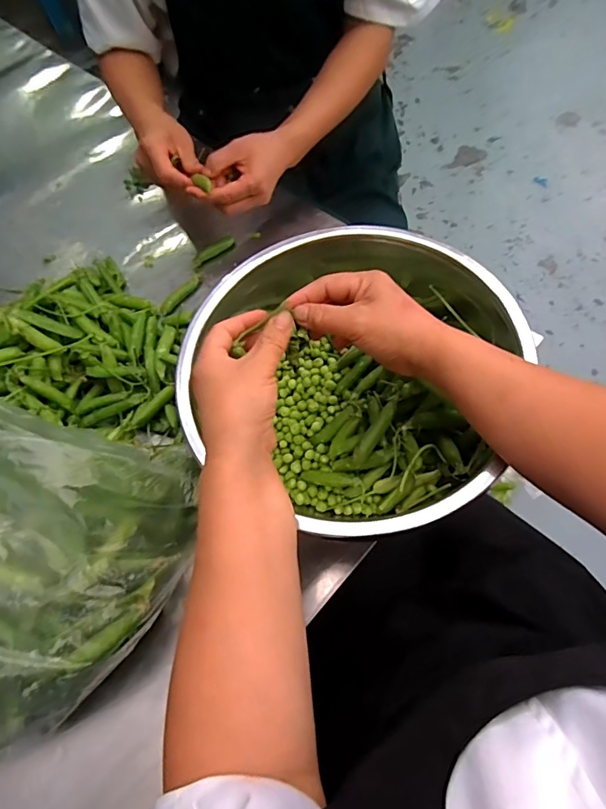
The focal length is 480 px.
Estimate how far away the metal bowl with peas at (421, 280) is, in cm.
48.4
